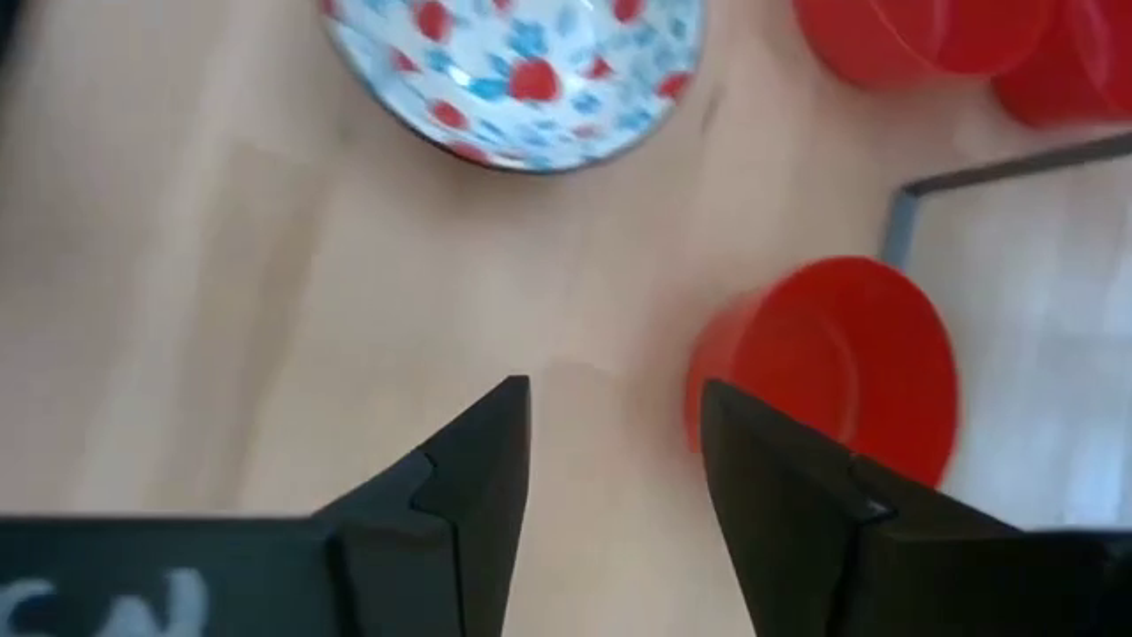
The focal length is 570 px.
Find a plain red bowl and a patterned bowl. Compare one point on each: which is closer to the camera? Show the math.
Plain red bowl: at (832, 345), depth ≈ 27.1 cm
Patterned bowl: at (536, 82), depth ≈ 21.5 cm
Depths: 21.5 < 27.1
Closer to the camera: patterned bowl
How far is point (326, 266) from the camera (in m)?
0.203
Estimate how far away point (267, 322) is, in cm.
19.7
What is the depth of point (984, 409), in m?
0.312
